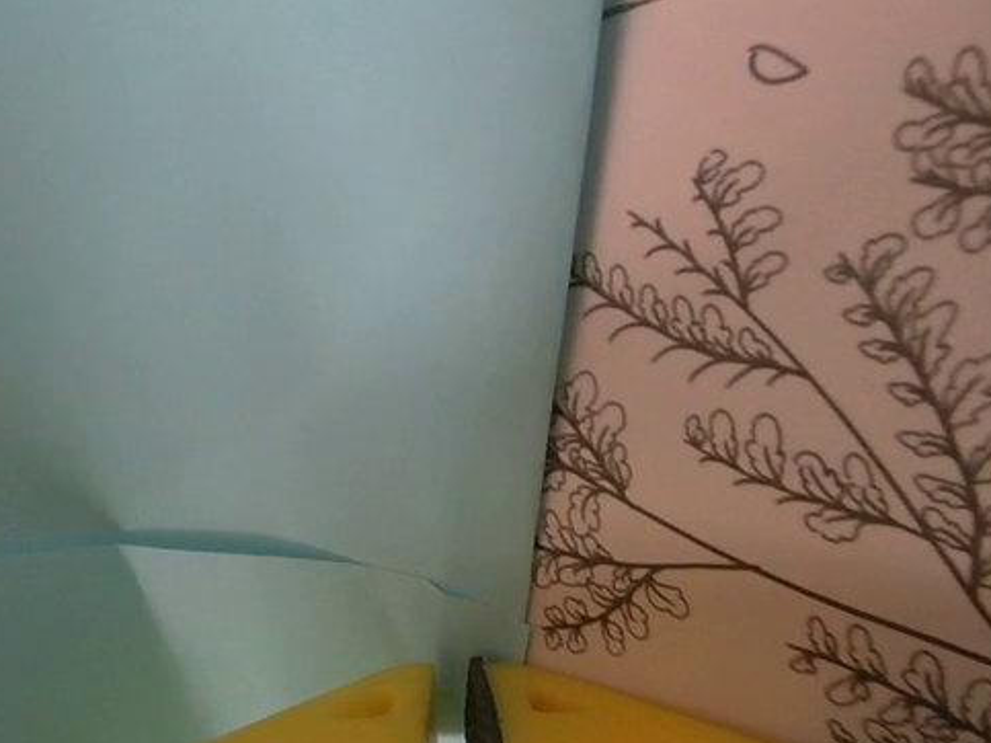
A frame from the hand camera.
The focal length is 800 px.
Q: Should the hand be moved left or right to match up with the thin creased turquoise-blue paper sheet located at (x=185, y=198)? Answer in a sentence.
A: To center on the thin creased turquoise-blue paper sheet located at (x=185, y=198), the arm must translate left.
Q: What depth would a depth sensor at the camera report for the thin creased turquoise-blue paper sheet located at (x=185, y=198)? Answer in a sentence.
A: The thin creased turquoise-blue paper sheet located at (x=185, y=198) lies at roughly 8.0 cm from the camera.
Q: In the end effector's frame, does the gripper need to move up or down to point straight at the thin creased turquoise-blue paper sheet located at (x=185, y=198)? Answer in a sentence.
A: In the tool frame, pointing straight at the thin creased turquoise-blue paper sheet located at (x=185, y=198) requires the gripper to move up.
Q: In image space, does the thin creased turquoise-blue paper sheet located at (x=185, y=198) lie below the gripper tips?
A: No.
